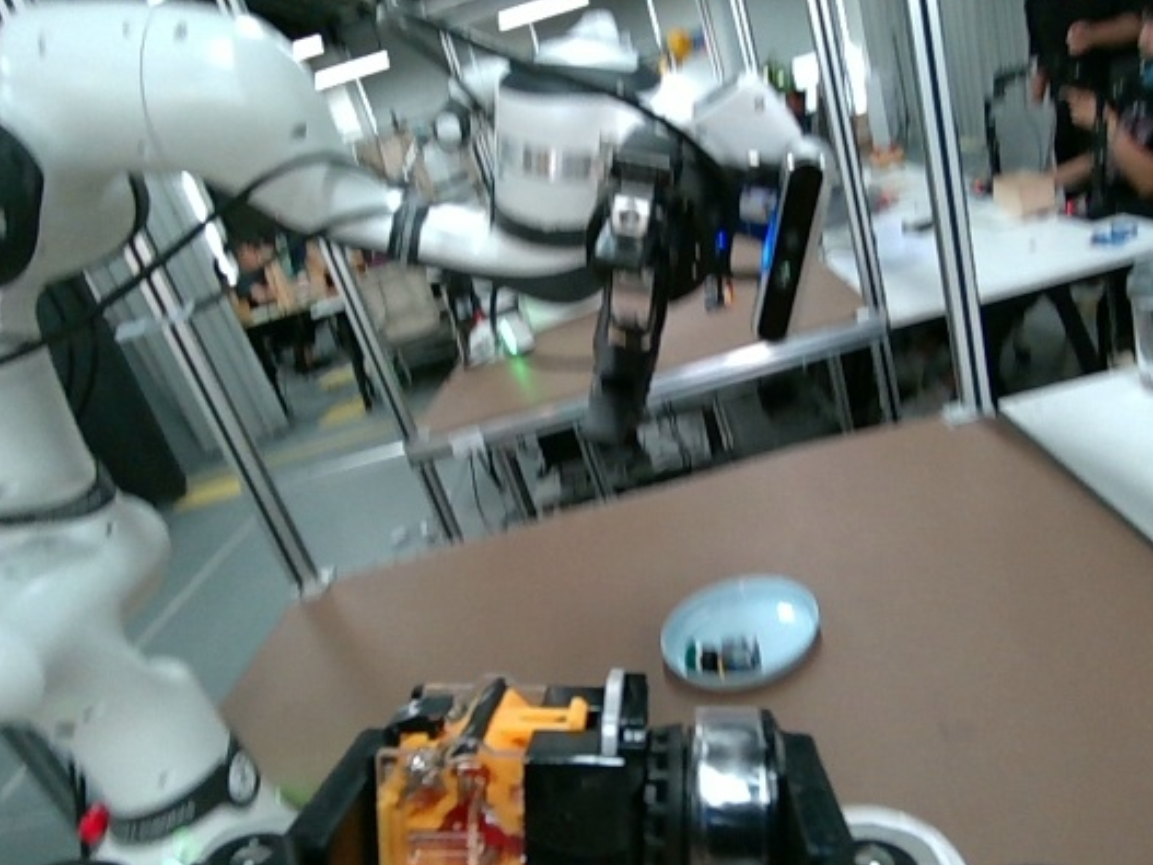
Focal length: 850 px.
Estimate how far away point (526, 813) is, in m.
0.130
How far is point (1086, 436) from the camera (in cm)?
119.7
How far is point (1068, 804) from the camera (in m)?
0.665
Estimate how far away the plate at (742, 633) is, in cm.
96.2
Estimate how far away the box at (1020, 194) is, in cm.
267.5
